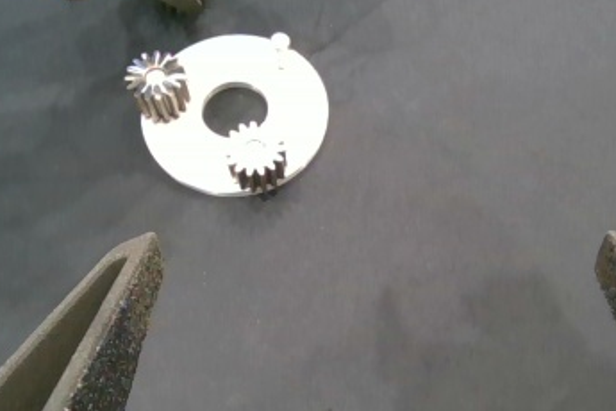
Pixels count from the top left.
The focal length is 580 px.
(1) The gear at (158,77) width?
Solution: 0.039 metres.
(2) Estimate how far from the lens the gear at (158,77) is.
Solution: 0.402 metres.
